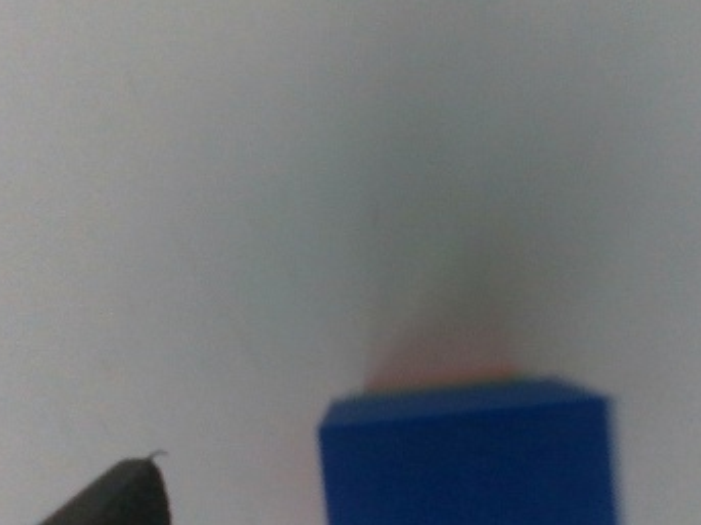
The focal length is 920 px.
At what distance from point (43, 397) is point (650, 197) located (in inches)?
7.77

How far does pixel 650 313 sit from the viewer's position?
0.284 meters

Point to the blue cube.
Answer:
[473,511]

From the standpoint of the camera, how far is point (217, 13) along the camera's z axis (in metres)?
0.291

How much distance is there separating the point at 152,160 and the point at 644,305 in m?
0.159

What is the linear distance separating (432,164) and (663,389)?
0.101 metres

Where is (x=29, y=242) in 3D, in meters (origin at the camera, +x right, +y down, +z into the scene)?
(-0.097, -0.006, 0.292)

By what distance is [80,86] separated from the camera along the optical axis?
11.50 inches

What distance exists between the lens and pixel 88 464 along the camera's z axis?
0.290 meters

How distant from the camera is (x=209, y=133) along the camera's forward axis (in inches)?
11.48

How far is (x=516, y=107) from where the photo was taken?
0.946ft

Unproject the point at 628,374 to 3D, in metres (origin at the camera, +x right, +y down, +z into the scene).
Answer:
(0.087, 0.035, 0.284)

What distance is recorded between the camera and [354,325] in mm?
290

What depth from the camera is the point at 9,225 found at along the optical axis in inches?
11.51
